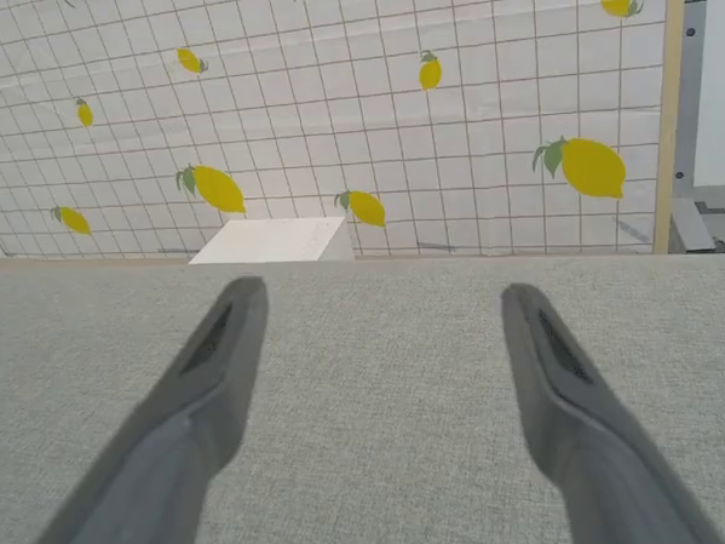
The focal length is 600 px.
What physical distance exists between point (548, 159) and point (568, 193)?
2.26 inches

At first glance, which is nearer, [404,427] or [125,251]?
[404,427]

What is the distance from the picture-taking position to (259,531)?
8.52 inches

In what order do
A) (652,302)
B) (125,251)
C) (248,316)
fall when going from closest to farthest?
(248,316)
(652,302)
(125,251)

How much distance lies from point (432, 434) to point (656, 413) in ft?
0.284

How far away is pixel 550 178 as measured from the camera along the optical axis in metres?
0.819

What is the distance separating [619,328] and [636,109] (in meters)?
0.554

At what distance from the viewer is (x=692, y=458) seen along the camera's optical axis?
21.1cm

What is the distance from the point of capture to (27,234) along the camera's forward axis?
1201 mm

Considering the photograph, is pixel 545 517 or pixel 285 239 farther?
pixel 285 239

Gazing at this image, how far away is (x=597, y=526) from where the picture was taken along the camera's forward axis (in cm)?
6.9

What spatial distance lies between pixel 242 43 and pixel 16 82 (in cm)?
44.6

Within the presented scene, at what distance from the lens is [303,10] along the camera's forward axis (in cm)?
78.6

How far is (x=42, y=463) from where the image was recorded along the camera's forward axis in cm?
27.4

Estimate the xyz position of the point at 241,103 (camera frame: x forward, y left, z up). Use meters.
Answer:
(0.893, 0.184, 0.256)

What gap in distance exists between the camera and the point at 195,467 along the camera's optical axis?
0.250 ft

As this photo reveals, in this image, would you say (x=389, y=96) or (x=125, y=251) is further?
(x=125, y=251)

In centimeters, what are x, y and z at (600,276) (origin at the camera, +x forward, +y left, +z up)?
(32.9, -13.2, -0.3)

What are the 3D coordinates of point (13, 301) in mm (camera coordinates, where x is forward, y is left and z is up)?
(446, 263, -22)

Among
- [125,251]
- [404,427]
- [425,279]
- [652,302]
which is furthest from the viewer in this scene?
[125,251]

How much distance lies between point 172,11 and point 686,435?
2.801 ft

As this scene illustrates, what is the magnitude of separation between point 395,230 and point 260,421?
0.696 metres

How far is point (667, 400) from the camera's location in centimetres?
23.6
